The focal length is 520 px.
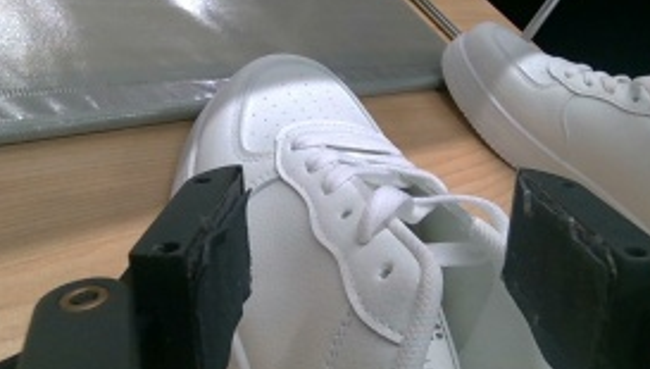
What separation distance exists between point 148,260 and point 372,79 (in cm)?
32.9

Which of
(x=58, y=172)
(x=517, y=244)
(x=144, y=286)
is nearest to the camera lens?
(x=144, y=286)

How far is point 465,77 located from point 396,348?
323 mm

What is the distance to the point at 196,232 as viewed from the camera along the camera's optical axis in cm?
8.2

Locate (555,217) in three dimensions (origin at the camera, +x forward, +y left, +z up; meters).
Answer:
(0.091, -0.042, -0.006)

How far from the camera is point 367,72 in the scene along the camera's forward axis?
394mm

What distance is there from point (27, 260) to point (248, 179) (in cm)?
9.0

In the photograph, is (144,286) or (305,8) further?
(305,8)

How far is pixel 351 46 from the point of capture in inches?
16.20

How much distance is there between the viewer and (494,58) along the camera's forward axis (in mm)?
392

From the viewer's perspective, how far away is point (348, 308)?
13.2 centimetres

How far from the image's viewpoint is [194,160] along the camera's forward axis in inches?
8.91

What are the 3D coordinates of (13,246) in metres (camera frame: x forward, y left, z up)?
(0.201, 0.119, -0.024)

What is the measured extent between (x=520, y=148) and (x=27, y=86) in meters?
0.31

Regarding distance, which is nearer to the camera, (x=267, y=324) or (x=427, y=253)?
(x=427, y=253)

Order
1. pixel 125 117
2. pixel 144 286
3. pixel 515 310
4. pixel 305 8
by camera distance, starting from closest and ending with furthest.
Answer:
pixel 144 286
pixel 515 310
pixel 125 117
pixel 305 8

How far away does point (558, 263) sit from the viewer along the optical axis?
0.295ft

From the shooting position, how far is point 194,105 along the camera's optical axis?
0.950ft

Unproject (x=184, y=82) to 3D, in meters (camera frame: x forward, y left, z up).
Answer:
(0.303, 0.080, 0.058)

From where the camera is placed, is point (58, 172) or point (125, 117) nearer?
point (58, 172)

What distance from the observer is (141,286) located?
0.08 meters

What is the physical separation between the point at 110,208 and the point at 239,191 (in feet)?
0.49

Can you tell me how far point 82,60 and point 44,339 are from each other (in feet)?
0.82
